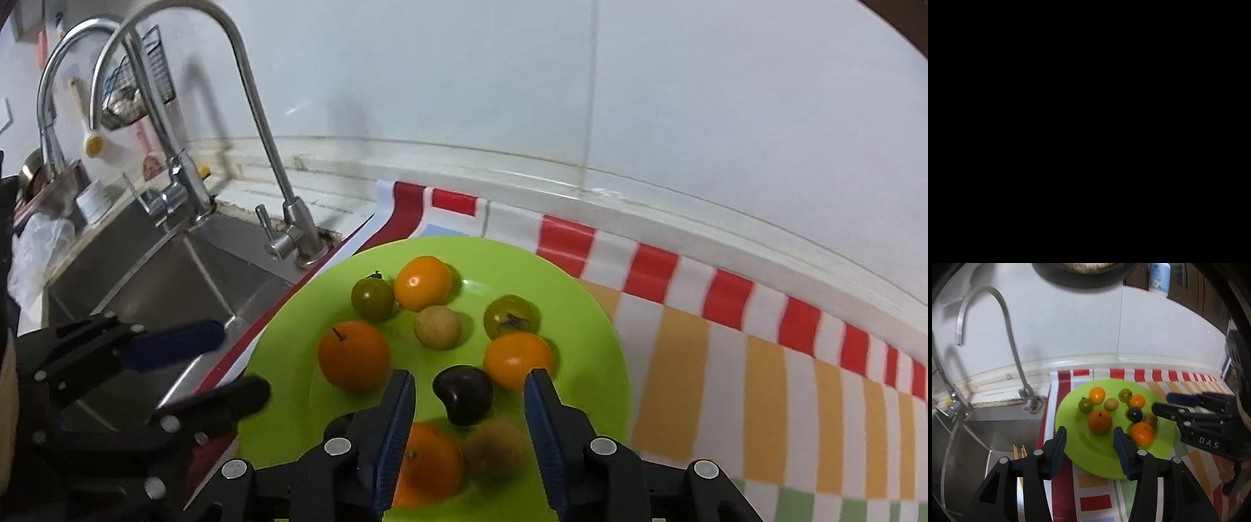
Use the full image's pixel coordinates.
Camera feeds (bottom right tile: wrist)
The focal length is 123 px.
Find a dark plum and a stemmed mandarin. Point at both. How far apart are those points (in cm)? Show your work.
Dark plum: at (1134, 415), depth ≈ 19.9 cm
Stemmed mandarin: at (1100, 421), depth ≈ 18.3 cm
Difference across the image ≈ 6.1 cm
Depth difference = 19.9 - 18.3 = 1.6 cm
Total distance = √(difference across the image² + depth difference²) = √(6.1² + 1.6²) = 6.3 cm
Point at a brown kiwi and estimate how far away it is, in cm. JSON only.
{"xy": [1150, 419], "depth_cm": 19.0}
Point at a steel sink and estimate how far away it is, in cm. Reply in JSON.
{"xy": [991, 432], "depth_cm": 21.4}
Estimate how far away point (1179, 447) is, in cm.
17.2
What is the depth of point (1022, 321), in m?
0.211
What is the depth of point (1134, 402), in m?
0.223
